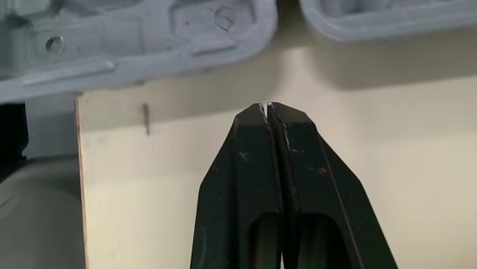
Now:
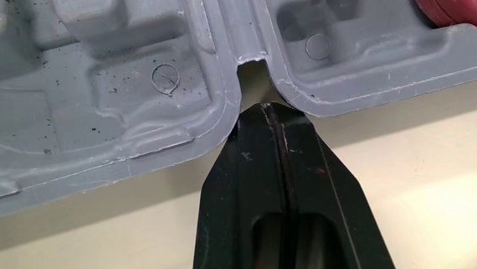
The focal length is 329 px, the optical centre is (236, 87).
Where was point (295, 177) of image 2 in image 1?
on the gripper
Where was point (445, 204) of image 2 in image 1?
out of view
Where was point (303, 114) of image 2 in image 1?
on the gripper
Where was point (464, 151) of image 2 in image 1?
out of view
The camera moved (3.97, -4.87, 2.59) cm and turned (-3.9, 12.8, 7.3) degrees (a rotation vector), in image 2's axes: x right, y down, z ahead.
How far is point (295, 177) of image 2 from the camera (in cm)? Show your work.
In image 1: it moves with the camera, so can't triangulate
Depth ≈ 6.4 cm
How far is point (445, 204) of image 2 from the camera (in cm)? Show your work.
In image 1: out of view, so can't triangulate
Depth ≈ 10.6 cm
